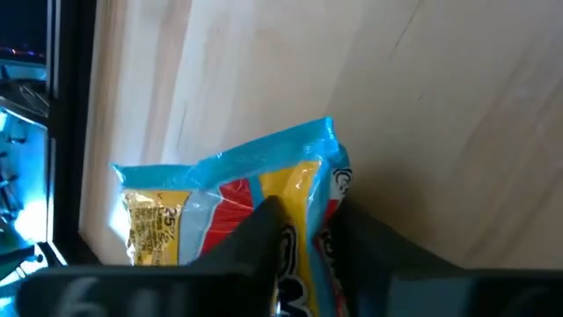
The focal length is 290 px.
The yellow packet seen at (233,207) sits 9.9 centimeters from the camera.
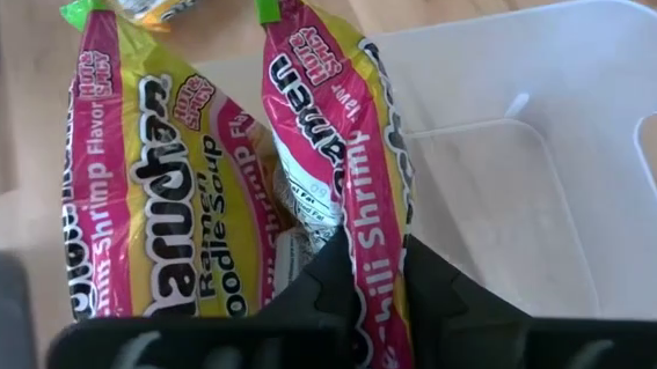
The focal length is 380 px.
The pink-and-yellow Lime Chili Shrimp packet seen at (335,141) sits 8.4 centimeters from the camera.
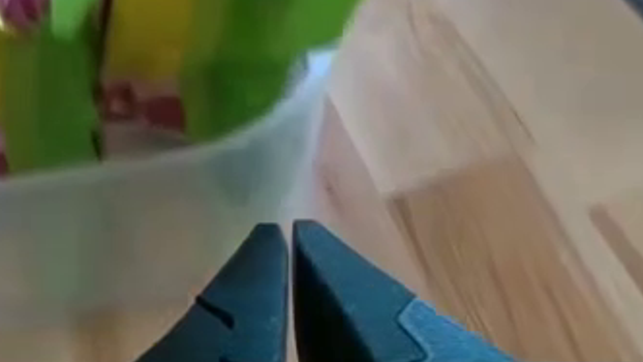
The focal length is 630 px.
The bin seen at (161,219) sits 16.7 centimeters from the camera.
